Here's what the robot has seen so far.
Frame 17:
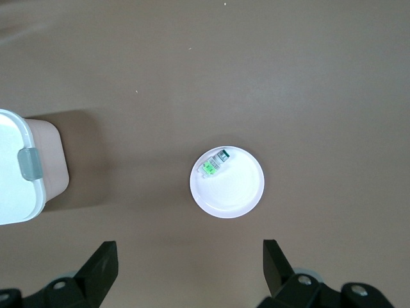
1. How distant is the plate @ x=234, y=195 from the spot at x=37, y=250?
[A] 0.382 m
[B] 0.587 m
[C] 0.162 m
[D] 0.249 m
[B] 0.587 m
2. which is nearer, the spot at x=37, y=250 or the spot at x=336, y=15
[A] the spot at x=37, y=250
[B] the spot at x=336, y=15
[B] the spot at x=336, y=15
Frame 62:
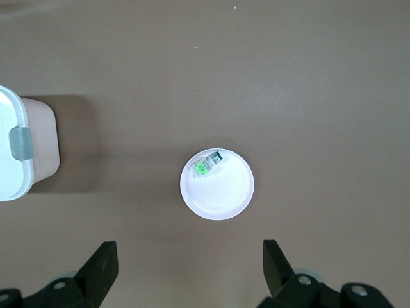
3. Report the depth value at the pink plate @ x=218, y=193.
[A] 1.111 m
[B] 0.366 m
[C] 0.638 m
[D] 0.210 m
[C] 0.638 m
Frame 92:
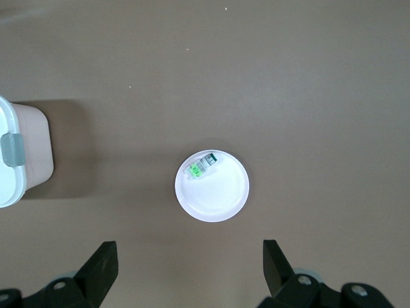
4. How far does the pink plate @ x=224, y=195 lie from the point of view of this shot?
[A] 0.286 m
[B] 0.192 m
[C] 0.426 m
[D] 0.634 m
[D] 0.634 m
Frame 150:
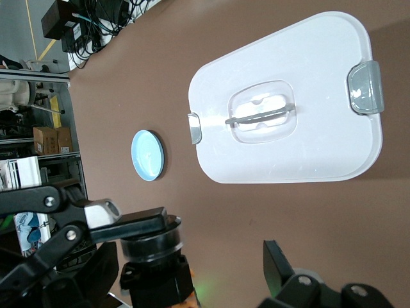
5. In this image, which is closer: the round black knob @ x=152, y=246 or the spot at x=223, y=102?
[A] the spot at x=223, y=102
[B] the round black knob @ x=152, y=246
[B] the round black knob @ x=152, y=246
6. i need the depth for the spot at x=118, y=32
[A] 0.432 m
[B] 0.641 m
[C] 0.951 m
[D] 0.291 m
[C] 0.951 m
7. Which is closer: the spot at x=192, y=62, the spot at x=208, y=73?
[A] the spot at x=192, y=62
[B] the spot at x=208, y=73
[B] the spot at x=208, y=73
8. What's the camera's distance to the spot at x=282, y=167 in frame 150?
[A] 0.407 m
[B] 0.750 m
[A] 0.407 m
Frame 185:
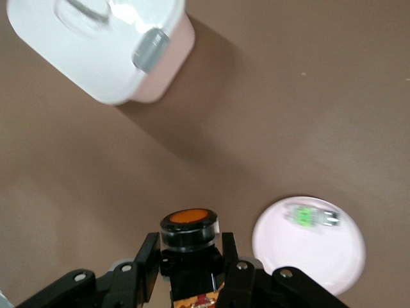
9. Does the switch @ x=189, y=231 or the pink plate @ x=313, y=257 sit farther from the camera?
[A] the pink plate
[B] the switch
[A] the pink plate
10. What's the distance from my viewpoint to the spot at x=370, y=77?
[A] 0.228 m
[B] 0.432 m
[B] 0.432 m
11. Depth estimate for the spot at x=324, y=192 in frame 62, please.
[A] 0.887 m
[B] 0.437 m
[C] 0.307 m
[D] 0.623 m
[D] 0.623 m
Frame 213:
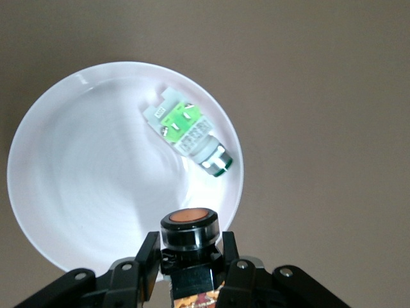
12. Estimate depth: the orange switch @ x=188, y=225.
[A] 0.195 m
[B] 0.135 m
[B] 0.135 m
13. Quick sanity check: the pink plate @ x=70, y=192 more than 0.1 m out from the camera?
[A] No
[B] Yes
[B] Yes
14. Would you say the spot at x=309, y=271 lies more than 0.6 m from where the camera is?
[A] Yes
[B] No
[B] No
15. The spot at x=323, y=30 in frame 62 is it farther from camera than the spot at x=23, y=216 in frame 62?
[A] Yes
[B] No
[B] No
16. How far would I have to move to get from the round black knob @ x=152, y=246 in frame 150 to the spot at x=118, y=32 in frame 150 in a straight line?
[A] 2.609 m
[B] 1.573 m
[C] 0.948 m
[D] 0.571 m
[C] 0.948 m
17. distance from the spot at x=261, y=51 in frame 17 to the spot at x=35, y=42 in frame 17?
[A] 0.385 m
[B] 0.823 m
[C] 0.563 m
[C] 0.563 m
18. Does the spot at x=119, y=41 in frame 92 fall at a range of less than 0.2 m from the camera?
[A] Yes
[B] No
[B] No
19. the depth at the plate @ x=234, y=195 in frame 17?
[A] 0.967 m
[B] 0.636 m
[B] 0.636 m
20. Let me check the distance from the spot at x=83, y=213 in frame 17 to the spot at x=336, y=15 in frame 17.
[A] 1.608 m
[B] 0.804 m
[B] 0.804 m
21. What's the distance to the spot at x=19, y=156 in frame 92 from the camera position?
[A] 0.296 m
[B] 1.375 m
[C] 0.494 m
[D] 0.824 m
[C] 0.494 m
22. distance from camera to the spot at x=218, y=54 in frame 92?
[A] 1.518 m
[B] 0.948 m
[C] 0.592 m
[C] 0.592 m
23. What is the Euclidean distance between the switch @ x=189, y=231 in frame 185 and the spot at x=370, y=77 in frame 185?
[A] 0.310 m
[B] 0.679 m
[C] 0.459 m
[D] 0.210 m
[C] 0.459 m
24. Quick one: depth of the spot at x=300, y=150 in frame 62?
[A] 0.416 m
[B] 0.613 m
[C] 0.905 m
[B] 0.613 m
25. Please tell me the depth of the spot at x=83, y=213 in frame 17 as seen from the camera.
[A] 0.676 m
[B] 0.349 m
[A] 0.676 m
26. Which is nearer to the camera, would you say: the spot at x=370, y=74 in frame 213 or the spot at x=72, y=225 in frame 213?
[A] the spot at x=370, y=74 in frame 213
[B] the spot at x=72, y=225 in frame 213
[B] the spot at x=72, y=225 in frame 213
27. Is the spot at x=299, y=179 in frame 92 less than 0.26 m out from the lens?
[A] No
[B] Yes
[A] No
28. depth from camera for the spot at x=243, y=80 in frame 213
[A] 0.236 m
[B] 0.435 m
[A] 0.236 m
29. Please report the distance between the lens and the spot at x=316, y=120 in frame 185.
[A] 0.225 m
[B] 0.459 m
[B] 0.459 m
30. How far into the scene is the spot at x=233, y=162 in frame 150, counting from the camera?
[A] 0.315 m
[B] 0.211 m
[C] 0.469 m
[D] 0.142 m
[C] 0.469 m
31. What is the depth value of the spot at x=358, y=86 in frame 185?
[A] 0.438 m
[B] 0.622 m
[A] 0.438 m
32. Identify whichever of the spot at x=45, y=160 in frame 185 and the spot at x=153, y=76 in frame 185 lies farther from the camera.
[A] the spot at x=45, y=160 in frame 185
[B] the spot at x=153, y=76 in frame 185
[A] the spot at x=45, y=160 in frame 185
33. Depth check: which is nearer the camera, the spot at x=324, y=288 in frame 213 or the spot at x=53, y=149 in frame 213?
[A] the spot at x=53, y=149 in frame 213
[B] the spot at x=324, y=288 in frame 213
[B] the spot at x=324, y=288 in frame 213
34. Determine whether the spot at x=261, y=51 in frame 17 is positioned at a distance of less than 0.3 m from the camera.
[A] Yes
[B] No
[B] No
